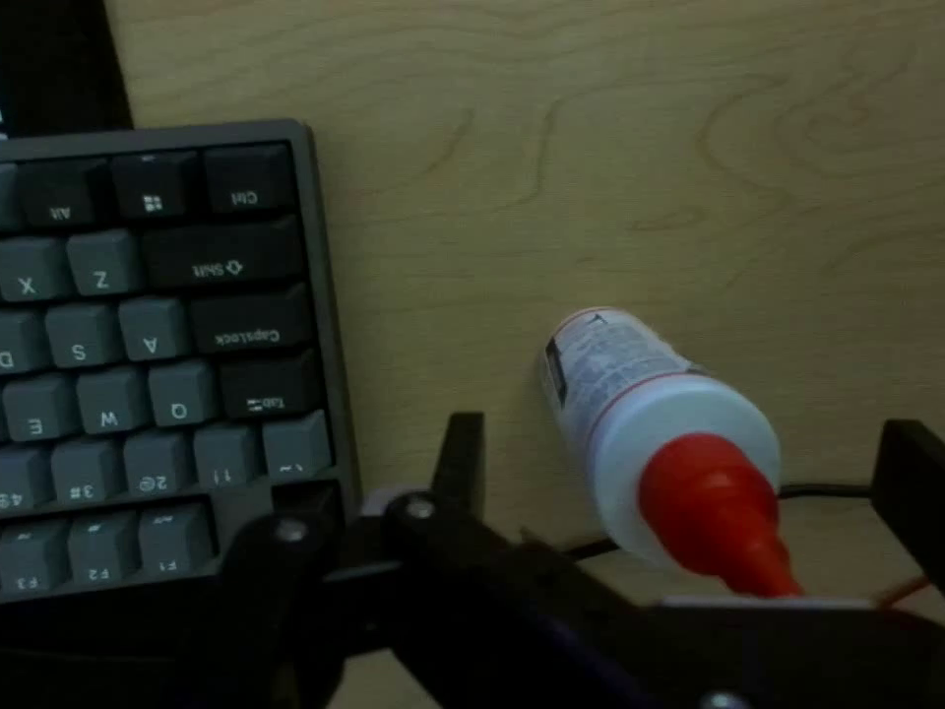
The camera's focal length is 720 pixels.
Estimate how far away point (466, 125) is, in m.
0.232
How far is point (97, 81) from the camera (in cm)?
21.4
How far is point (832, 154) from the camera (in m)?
0.248
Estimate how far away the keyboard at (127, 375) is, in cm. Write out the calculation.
Actual span ~ 13.3 cm
Opposite edges: (109, 133), (143, 584)
Apparent span = sqrt((143 - 109)**2 + (584 - 133)**2) = 452 px
Depth = focal length * actual span / apparent span = 720 * 13.3 / 452 = 21.2 cm
